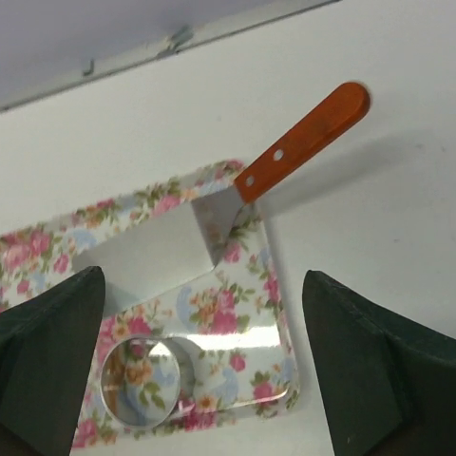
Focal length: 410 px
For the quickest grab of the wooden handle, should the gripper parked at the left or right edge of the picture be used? Right.
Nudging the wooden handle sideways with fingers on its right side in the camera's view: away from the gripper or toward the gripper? Toward the gripper.
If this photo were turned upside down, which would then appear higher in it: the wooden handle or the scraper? The scraper.
